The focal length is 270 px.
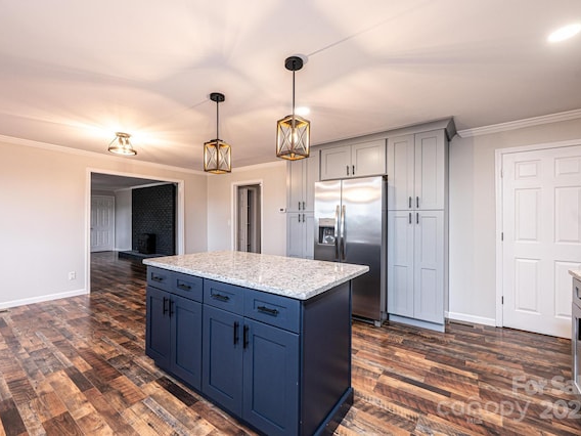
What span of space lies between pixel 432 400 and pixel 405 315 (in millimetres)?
1431

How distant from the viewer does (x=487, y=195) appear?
10.8 ft

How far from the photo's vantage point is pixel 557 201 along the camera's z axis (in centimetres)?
292

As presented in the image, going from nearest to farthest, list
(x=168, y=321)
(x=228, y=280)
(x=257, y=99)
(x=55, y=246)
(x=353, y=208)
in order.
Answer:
(x=228, y=280) → (x=168, y=321) → (x=257, y=99) → (x=353, y=208) → (x=55, y=246)

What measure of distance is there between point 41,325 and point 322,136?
4.13m

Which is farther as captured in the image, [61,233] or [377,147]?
[61,233]

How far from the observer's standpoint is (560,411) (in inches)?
71.3

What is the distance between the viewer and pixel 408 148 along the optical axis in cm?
326

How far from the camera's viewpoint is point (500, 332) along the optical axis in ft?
10.1

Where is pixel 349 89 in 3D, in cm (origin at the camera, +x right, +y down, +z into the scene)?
(52, -114, 240)

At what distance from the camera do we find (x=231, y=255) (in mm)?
2717

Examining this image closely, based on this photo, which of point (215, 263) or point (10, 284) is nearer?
point (215, 263)

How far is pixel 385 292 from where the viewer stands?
3.39m

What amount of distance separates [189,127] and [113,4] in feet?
6.39

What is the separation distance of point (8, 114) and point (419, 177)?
183 inches

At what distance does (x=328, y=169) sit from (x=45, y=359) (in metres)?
3.68

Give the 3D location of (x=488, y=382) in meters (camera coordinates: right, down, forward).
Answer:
(1.56, 1.29, 2.13)

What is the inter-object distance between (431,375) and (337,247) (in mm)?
1682

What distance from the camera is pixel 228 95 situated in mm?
2515

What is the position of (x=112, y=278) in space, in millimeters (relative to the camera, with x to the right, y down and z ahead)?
(-3692, 1258, 5602)

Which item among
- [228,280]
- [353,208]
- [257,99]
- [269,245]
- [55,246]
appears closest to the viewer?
[228,280]

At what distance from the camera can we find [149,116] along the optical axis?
302cm

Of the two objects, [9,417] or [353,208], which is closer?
[9,417]
